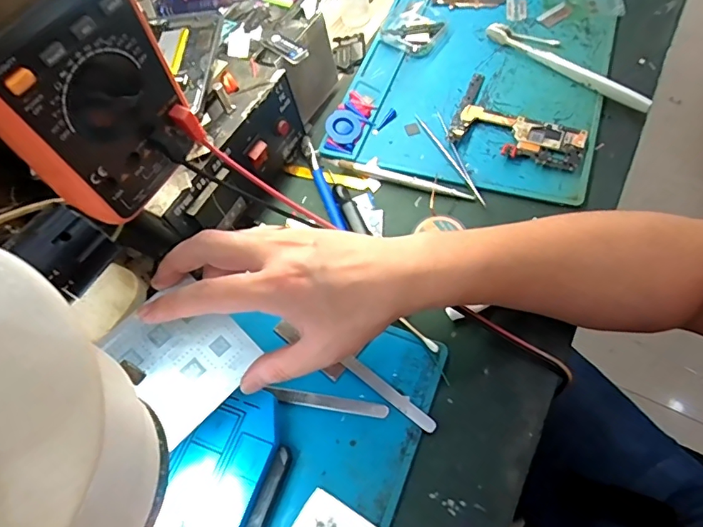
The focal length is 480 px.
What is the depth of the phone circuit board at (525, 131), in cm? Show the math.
Edge pixels: (459, 105), (581, 162)
Actual size across the view: about 12.9 cm
Size in the image = sqrt((581 - 459)^2 + (162 - 105)^2) = 135 px
Depth = focal length * actual size / size in the image = 480 * 12.9 / 135 = 45.9 cm
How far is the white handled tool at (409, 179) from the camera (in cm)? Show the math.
Edge pixels: (327, 158), (474, 200)
Actual size across the view: about 14.1 cm
Size in the image = sqrt((474 - 327)^2 + (200 - 158)^2) = 153 px
Depth = focal length * actual size / size in the image = 480 * 14.1 / 153 = 44.2 cm
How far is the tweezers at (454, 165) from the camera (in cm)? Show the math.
Edge pixels: (416, 115), (485, 203)
Actual size across the view: about 10.3 cm
Size in the image = sqrt((485 - 416)^2 + (203 - 115)^2) = 112 px
Depth = focal length * actual size / size in the image = 480 * 10.3 / 112 = 44.1 cm
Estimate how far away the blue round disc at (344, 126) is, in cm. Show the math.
Edge pixels: (324, 126), (363, 126)
Actual size across the view: about 3.8 cm
Size in the image = 363 - 324 = 39 px
Depth = focal length * actual size / size in the image = 480 * 3.8 / 39 = 46.8 cm
